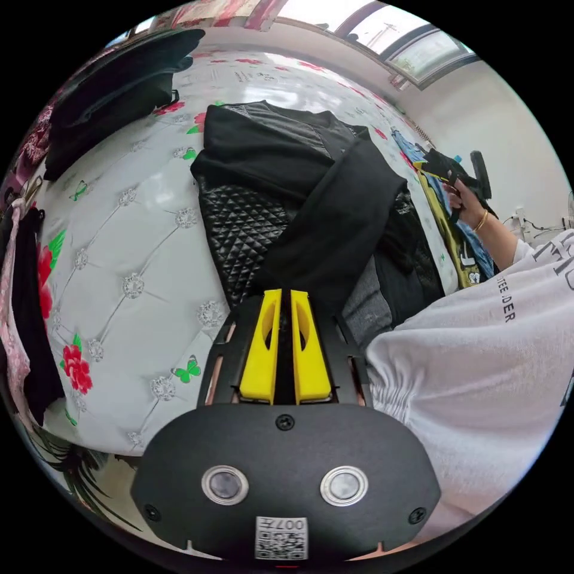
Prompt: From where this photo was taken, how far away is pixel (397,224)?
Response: 32.1 centimetres.

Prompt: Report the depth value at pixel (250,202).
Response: 21.4 centimetres.

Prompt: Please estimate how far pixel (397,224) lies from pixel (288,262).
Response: 29.2 centimetres.

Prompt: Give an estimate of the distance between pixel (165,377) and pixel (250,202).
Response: 26.3 centimetres.

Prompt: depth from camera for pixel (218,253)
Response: 19.2 centimetres.

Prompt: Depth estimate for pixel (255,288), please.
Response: 20.3 centimetres.

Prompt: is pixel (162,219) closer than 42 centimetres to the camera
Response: Yes.

